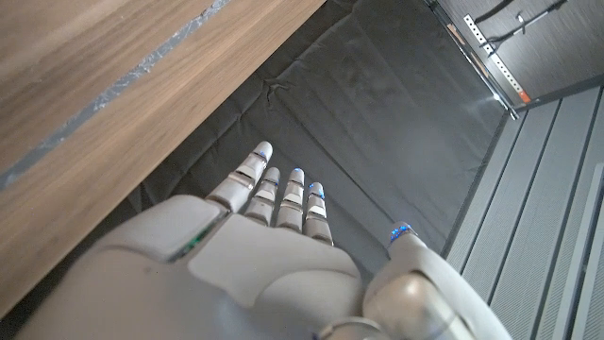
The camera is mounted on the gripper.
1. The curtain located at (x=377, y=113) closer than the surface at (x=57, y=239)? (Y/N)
N
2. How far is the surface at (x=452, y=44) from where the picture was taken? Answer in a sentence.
The camera is separated from the surface at (x=452, y=44) by 869 mm.
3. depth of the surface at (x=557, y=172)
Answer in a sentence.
Along the camera's viewing axis, the surface at (x=557, y=172) is 1341 mm out.
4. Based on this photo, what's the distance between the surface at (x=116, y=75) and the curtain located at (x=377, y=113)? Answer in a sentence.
The distance separating the surface at (x=116, y=75) and the curtain located at (x=377, y=113) is roughly 661 mm.
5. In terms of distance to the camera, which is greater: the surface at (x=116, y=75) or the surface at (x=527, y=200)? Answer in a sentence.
Of the surface at (x=116, y=75) and the surface at (x=527, y=200), the more remote from the camera is the surface at (x=527, y=200).
